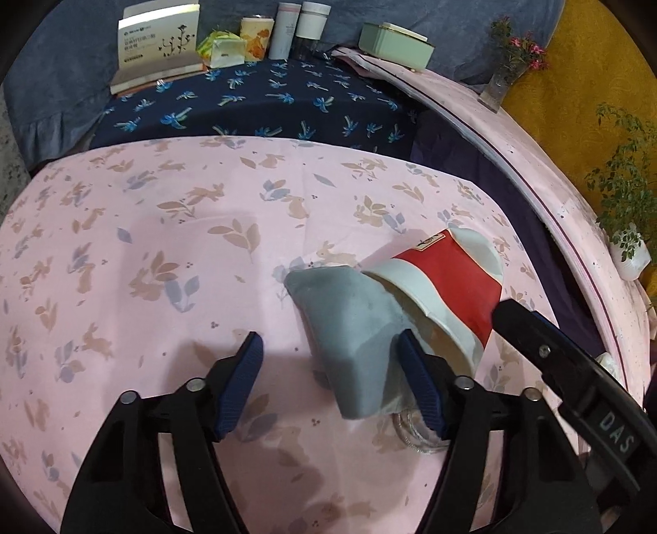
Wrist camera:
Question: does the crushed red-and-white paper cup at pixel [447, 283] exceed 30 centimeters in distance from the camera
Answer: nope

Question: How far does the grey face mask at pixel [349, 328] lie from the point of view of this shot?
Answer: 11.7 centimeters

Question: Let me check the distance from the grey face mask at pixel [349, 328] to the pink rabbit-print table at pixel [164, 263].
Answer: 11.6 centimeters

